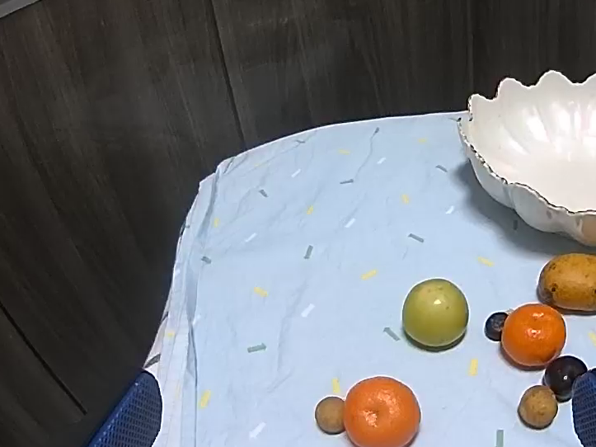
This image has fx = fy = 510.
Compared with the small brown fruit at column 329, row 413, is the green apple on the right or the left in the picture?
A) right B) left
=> A
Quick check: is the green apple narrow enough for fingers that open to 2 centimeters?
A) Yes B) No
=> B
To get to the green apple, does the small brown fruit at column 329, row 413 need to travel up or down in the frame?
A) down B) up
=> B
